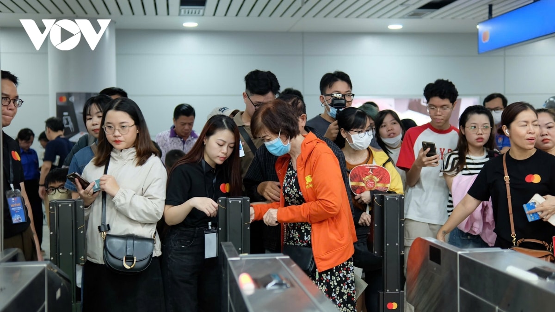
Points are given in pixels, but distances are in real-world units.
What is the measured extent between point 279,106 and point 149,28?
6.19 metres

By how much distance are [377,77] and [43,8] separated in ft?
17.7

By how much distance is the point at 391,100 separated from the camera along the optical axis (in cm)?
912

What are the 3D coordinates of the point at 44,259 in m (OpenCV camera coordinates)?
(-2.40, 1.06, 5.76)

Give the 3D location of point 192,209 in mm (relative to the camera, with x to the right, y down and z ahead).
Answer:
(-461, 292, 3045)

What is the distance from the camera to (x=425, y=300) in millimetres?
2852

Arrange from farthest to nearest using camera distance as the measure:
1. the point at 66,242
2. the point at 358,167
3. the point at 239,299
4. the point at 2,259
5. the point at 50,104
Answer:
the point at 50,104 → the point at 358,167 → the point at 66,242 → the point at 2,259 → the point at 239,299

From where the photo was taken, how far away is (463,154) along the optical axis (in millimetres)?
3861

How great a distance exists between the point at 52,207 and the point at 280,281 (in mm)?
1399

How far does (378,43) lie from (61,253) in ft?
23.6

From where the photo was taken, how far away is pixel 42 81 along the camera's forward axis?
20.4ft

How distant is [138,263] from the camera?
2.82 m

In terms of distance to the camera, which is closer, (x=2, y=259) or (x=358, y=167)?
(x=2, y=259)

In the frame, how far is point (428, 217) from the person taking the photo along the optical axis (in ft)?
13.1

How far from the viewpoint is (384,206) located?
9.91ft

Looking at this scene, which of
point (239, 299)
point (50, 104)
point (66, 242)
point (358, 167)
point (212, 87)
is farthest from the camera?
point (212, 87)

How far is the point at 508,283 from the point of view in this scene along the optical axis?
214 centimetres

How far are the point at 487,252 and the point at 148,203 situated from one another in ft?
5.40

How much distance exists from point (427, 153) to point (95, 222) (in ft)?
6.97

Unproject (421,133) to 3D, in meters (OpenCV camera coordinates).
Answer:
(1.08, -0.17, 4.18)

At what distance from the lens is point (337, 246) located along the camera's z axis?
2873 millimetres

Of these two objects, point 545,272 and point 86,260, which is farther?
point 86,260
